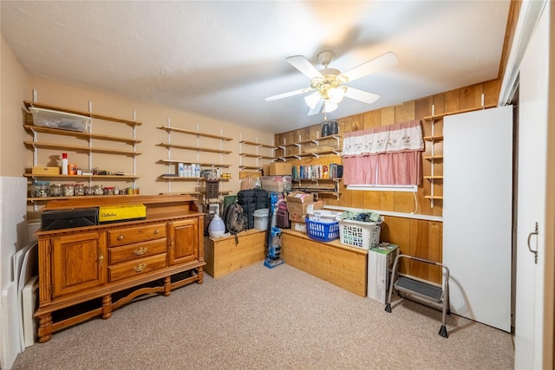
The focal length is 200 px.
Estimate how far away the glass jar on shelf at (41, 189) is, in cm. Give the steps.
Opposite edges: (29, 189), (49, 189)
Actual size ≈ 22.2 cm
Apparent size = 49 − 29 = 20 px
Depth = focal length × actual size / apparent size = 200 × 22.2 / 20 = 222.0 cm
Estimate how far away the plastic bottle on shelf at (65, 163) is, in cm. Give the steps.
Opposite edges: (64, 152), (64, 175)
Actual size ≈ 26.6 cm
Apparent size = 175 − 152 = 23 px
Depth = focal length × actual size / apparent size = 200 × 26.6 / 23 = 231.3 cm
